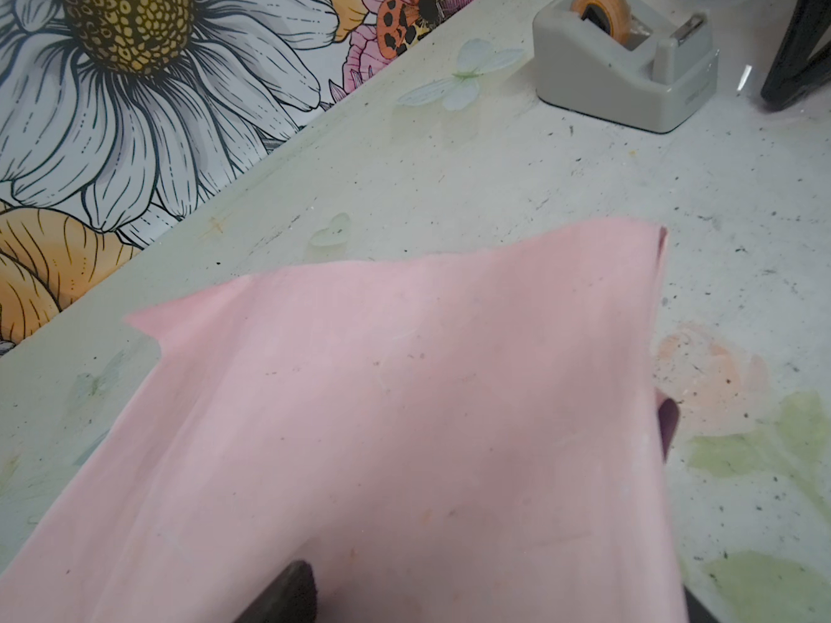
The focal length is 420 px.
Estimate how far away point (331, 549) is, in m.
0.102
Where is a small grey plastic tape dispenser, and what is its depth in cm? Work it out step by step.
Location: (626, 70)
Opposite edges: (533, 32), (716, 81)
Span in pixels = √((716 - 533)² + (81 - 32)²) = 189 px
Real span ≈ 12.1 cm
Distance = focal length × real span / span in pixels = 420 × 12.1 / 189 = 26.9 cm
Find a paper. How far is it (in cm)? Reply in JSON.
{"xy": [389, 422], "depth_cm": 11.5}
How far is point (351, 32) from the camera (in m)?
0.445
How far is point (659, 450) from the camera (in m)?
0.083
